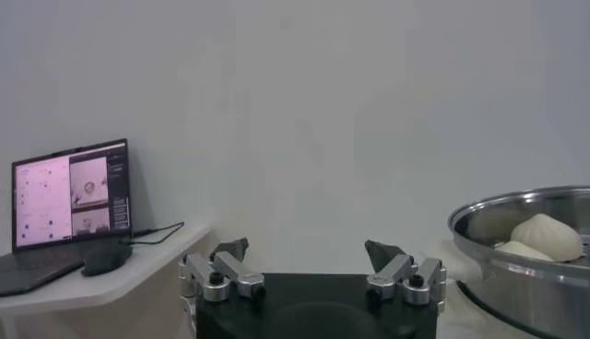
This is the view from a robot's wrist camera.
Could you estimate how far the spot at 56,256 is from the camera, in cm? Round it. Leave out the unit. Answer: 65
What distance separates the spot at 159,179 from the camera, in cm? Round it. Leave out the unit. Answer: 79
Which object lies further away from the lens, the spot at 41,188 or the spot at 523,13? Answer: spot at 41,188
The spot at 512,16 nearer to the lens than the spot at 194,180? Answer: Yes.
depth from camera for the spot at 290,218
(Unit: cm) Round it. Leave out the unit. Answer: 73
